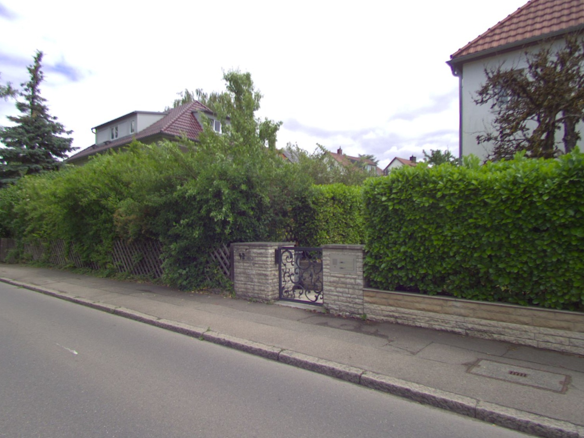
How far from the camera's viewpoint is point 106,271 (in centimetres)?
1160

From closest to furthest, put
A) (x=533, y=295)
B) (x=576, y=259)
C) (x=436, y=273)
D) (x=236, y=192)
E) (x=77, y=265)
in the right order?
1. (x=576, y=259)
2. (x=533, y=295)
3. (x=436, y=273)
4. (x=236, y=192)
5. (x=77, y=265)

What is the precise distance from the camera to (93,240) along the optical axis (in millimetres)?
12299

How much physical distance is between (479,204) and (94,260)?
11.0 meters

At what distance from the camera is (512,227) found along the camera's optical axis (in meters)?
4.77

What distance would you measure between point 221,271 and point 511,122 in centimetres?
790

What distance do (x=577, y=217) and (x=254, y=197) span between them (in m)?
5.72

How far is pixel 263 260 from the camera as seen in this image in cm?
750

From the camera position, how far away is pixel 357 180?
1879cm

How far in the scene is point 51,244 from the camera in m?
15.0

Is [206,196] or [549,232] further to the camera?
[206,196]

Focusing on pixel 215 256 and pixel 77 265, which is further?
pixel 77 265

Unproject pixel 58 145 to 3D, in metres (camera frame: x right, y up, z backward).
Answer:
(-13.14, 3.99, -21.11)

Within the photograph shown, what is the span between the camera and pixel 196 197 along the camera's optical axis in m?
8.05

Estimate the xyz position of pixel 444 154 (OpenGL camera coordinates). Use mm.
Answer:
(10288, 4251, -27244)

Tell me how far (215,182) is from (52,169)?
1861 cm

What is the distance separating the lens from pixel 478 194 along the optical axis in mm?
4993

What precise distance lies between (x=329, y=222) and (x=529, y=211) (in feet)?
17.6

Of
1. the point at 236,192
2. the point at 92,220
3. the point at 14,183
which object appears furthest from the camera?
the point at 14,183

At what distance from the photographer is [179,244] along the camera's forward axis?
8.98 m

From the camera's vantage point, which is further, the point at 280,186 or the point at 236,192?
the point at 280,186

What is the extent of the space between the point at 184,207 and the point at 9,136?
18.4 metres

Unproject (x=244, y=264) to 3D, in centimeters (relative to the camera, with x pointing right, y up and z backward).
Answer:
(-98, -90, -785)
